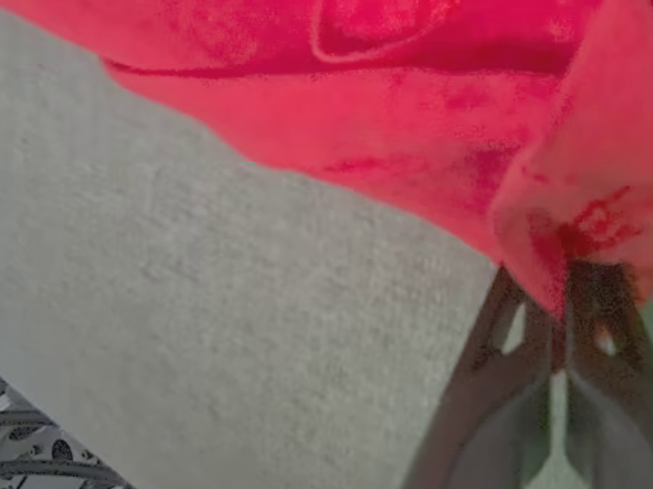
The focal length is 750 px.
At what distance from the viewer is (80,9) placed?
0.479 ft

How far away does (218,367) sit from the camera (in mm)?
156

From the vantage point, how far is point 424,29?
97mm

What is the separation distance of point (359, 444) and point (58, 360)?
90 millimetres

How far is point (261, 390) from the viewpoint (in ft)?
0.489

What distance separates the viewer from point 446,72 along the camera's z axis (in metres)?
0.095

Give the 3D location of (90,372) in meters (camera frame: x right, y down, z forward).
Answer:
(-0.049, 0.027, 0.190)

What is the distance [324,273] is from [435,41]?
0.157 ft

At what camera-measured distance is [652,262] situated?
0.090 metres

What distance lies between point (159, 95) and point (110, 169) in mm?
32

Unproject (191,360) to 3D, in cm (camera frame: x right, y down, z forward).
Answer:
(-2.4, 2.1, 16.1)

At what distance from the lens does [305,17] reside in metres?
0.113

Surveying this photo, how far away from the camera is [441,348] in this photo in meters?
0.118

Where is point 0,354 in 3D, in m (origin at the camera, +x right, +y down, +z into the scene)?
(-0.077, 0.025, 0.218)

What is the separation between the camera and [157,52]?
0.133m
